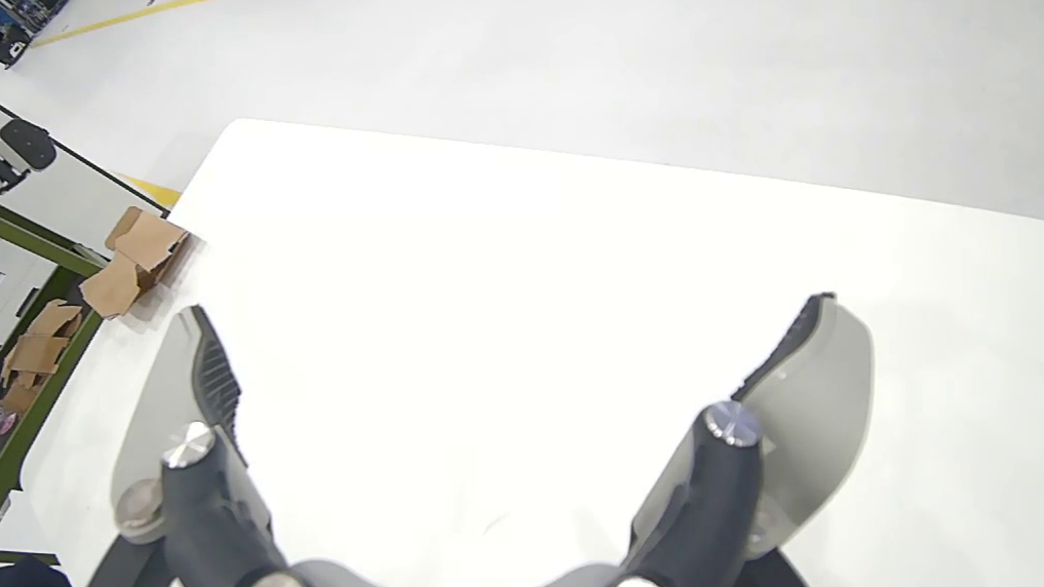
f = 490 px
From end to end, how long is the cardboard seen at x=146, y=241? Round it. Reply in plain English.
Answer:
15 centimeters end to end.
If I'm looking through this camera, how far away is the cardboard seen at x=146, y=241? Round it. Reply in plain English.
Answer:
Roughly 64 centimeters from the viewpoint.
